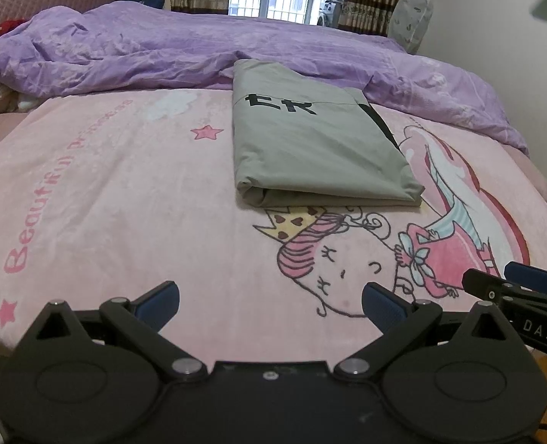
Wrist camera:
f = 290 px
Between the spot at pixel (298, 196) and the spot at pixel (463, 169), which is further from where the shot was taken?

spot at pixel (463, 169)

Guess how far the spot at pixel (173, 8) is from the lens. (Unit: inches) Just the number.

68.9

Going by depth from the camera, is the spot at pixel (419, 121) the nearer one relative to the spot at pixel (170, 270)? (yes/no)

no

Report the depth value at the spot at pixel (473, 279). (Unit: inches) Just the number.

6.5

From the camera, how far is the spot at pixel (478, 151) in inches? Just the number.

23.0

